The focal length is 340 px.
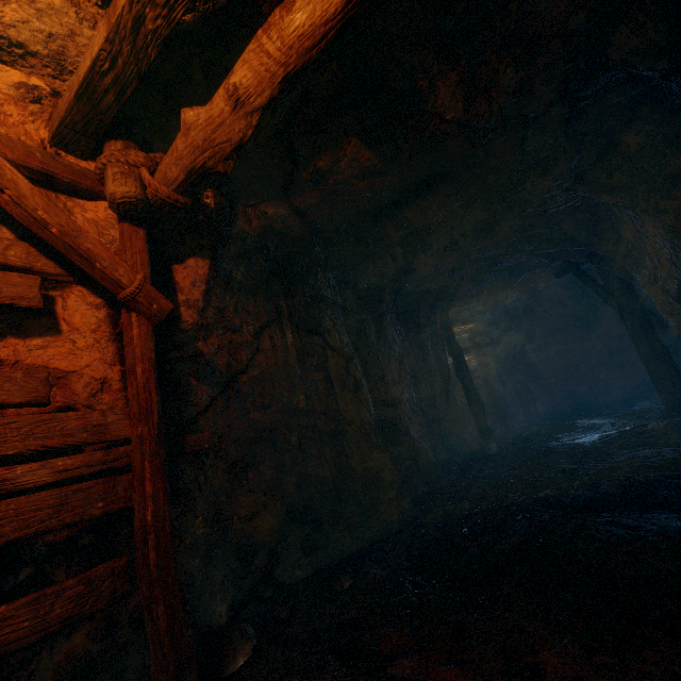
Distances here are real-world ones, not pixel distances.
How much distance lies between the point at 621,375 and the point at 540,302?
364 cm

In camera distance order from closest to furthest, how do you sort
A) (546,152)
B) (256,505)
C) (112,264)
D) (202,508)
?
1. (112,264)
2. (202,508)
3. (256,505)
4. (546,152)

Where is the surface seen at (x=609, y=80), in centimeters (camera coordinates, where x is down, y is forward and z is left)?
(-301, 394, -311)

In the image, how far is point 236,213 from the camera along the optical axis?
4.26m

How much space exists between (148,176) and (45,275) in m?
1.10

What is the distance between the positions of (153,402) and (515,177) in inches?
232

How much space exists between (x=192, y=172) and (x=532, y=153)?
4642mm

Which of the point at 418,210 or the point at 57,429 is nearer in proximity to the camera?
the point at 57,429

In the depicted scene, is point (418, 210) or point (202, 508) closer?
point (202, 508)

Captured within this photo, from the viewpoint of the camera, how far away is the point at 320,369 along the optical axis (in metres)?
5.36

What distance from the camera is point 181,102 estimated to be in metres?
2.95

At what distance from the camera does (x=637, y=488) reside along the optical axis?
12.0 ft

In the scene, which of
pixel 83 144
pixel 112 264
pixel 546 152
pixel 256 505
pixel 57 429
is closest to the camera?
pixel 57 429

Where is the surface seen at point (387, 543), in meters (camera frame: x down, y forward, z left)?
(2.61, 4.39, -0.61)

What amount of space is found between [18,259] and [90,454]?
150 centimetres

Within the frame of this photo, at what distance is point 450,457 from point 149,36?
9737mm

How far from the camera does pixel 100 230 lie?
114 inches

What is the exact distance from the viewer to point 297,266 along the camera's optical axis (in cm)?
542

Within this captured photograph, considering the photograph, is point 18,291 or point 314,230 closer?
point 18,291

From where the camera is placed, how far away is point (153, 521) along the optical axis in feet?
7.49

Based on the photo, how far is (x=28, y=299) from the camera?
94.7 inches

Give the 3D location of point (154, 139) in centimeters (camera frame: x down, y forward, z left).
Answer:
(-191, 324, 177)

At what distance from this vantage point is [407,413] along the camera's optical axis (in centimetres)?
720
